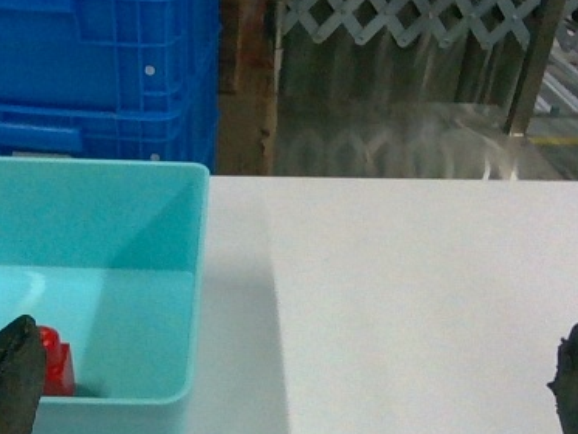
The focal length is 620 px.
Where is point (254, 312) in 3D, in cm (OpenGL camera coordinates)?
(-2.8, -7.4, -48.8)

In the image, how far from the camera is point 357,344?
47.2 cm

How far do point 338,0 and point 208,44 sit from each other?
76.6 cm

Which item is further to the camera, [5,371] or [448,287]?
[448,287]

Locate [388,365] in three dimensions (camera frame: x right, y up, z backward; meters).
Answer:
(0.070, -0.106, -0.458)

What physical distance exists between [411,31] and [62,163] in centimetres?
130.2

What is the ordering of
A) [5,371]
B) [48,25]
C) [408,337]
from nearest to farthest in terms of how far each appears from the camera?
[5,371] < [408,337] < [48,25]

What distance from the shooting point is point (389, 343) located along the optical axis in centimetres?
47.8

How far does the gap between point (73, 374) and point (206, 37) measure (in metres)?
0.567

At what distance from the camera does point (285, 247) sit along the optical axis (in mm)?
568

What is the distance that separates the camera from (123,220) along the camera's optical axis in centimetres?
48.9

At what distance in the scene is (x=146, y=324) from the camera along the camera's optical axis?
46.1 centimetres

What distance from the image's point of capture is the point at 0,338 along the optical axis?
0.294 ft

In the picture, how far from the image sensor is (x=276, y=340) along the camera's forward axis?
0.466 meters

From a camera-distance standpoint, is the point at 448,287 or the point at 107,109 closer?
the point at 448,287

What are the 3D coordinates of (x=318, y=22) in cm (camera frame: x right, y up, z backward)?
(7.2, 49.9, -158.7)

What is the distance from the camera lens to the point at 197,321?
0.324m

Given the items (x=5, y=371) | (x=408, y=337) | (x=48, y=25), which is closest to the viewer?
(x=5, y=371)

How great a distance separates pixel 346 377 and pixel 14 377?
1.231 feet

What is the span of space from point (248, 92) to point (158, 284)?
0.696 m

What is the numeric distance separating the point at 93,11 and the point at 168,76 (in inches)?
4.03

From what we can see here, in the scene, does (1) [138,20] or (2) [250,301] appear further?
(1) [138,20]

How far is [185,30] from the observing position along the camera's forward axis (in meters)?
0.698
